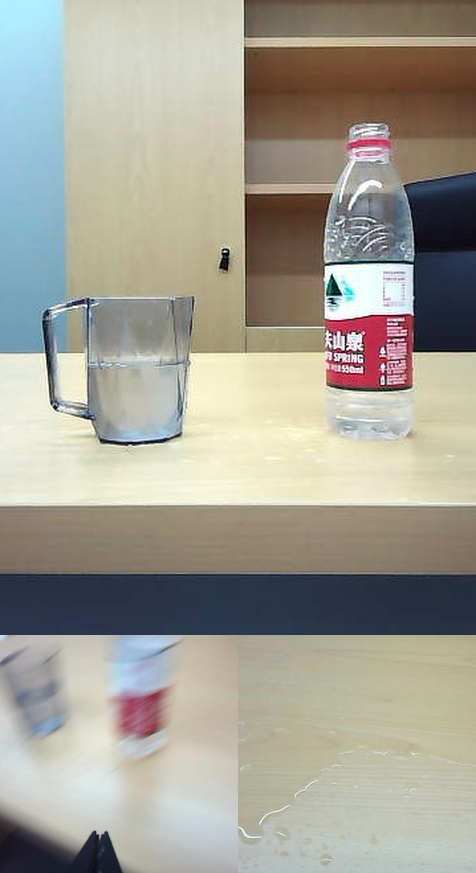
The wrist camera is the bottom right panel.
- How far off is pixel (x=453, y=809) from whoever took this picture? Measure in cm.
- 27cm
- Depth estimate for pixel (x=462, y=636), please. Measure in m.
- 0.51m
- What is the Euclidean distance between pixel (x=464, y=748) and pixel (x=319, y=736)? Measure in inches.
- 5in
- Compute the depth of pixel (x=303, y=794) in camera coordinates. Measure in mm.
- 290mm
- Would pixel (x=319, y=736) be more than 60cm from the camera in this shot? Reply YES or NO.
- NO
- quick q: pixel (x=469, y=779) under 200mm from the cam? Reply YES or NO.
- NO
